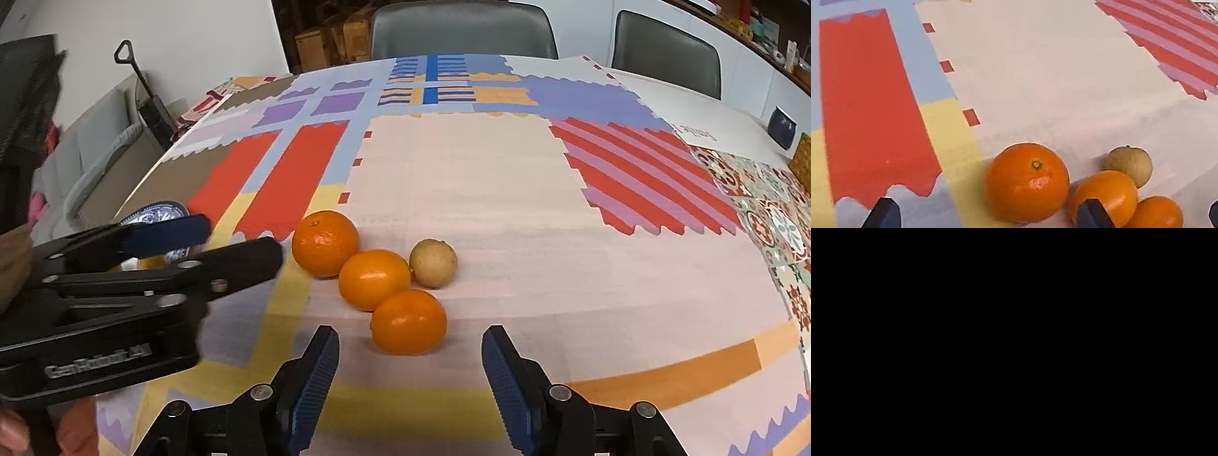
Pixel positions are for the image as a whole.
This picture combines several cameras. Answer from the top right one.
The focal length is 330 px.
The largest orange seen at [1028, 183] width?
(a) 0.07 metres
(b) 0.12 metres
(c) 0.04 metres
c
Depth of the largest orange seen at [1028, 183] from the viewer?
(a) 0.64 metres
(b) 0.14 metres
(c) 0.30 metres
b
